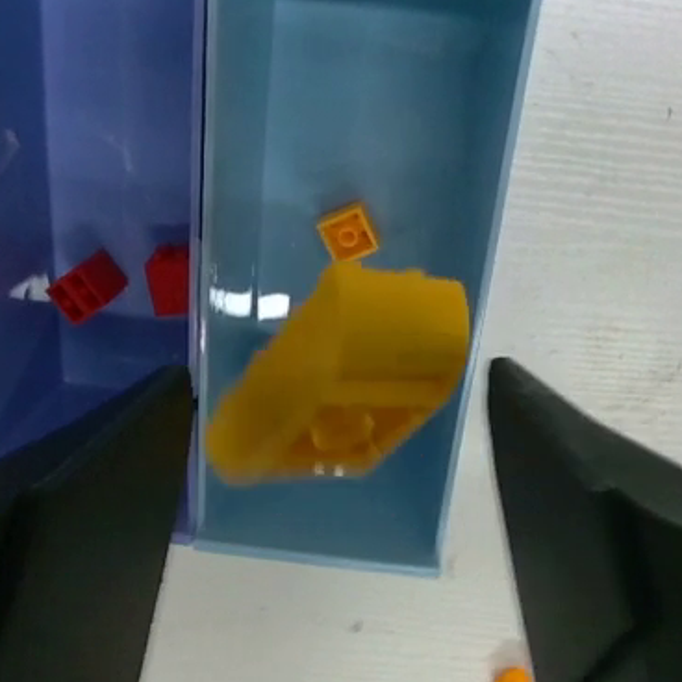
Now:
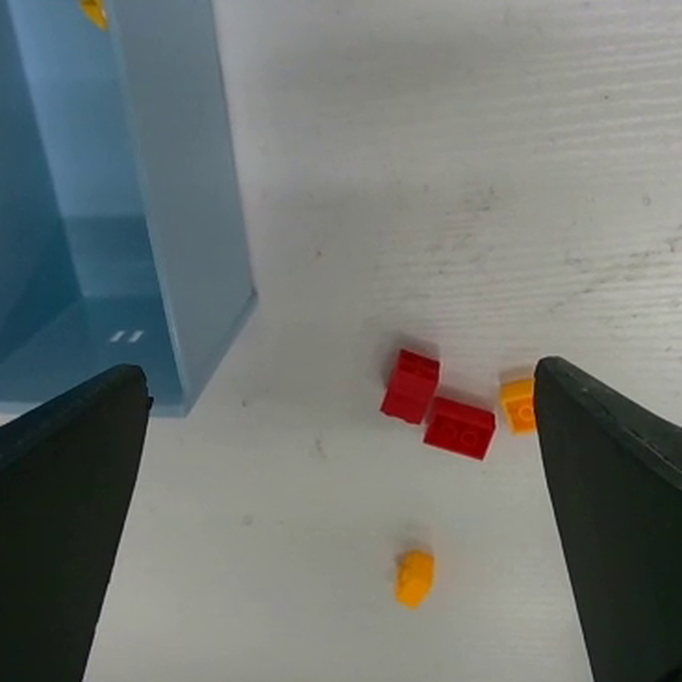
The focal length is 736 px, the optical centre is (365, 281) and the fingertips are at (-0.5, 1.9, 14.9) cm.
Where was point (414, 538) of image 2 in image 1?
[513, 655]
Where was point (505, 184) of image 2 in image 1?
out of view
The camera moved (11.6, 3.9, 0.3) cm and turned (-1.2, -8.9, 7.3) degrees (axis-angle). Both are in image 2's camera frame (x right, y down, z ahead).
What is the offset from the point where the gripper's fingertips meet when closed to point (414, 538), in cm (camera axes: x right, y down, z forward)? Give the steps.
In image 1: (513, 655)
Lens distortion: small
With the camera's turn undone = (513, 655) rotated by (1.2, 8.9, -7.3) degrees = (683, 624)
Parallax in x = 683 − 414 = 269 px
Pixels from centre = 683 − 365 = 318 px
Depth = (focal length × move right − pixels from centre × move ahead) / parallax = (736 × 11.6 − 318 × 0.3) / 269 = (8537.6 − 95.4) / 269 = 8442.2 / 269 = 31.4 cm
Right of the camera = (x − centre x) × depth / focal length = (414 − 365) × 31.4 / 736 = 2.1 cm
Down from the camera = (y − centre y) × depth / focal length = (538 − 281) × 31.4 / 736 = 11.0 cm
From the fingertips = (right, down, depth) − fingertips = (2.1, 11.0, 31.4) − (-0.5, 1.9, 14.9) = (2.6, 9.1, 16.5) cm
Would closing now pinch that exact spot? no
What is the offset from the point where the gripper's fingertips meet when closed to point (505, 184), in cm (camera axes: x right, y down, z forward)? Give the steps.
In image 1: out of view, so can't triangulate
Depth ≈ 24.5 cm
Right of the camera = (x − centre x) × depth / focal length = (505 − 365) × 24.5 / 736 = 4.7 cm
Down from the camera = (y − centre y) × depth / focal length = (184 − 281) × 24.5 / 736 = -3.2 cm
From the fingertips = (right, down, depth) − fingertips = (4.7, -3.2, 24.5) − (-0.5, 1.9, 14.9) = (5.2, -5.1, 9.6) cm
Would closing now pinch that exact spot? no
